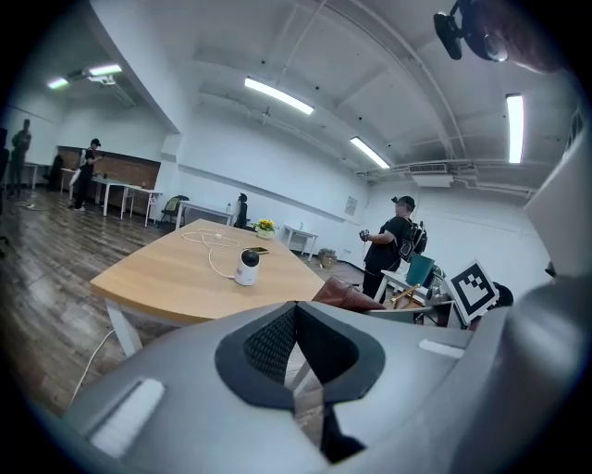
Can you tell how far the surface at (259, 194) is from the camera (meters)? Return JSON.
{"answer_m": 3.34}

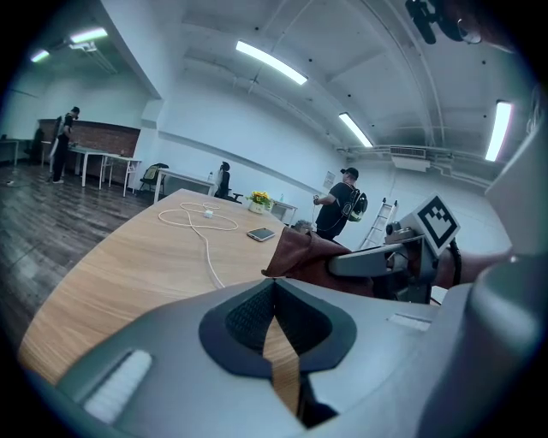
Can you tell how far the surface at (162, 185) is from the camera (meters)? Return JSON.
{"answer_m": 2.27}

